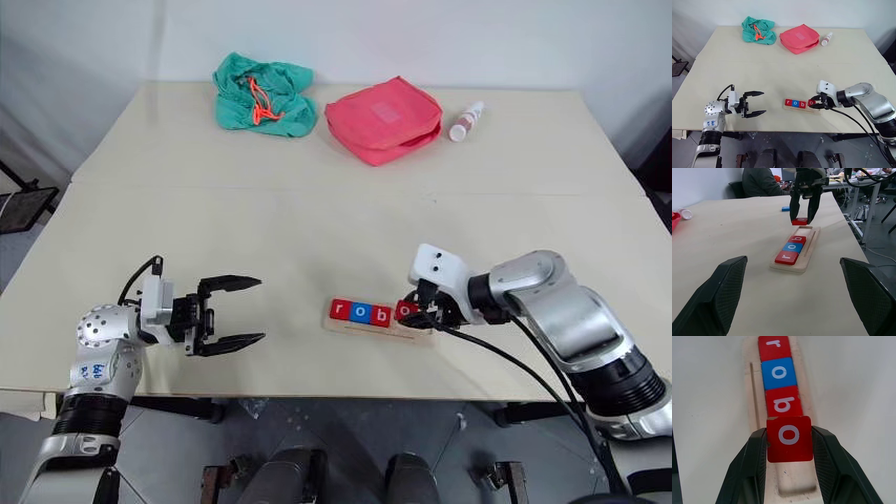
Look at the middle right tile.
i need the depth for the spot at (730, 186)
1046 mm

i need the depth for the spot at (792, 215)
298 mm

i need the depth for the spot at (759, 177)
919 mm

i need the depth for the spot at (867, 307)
69 mm

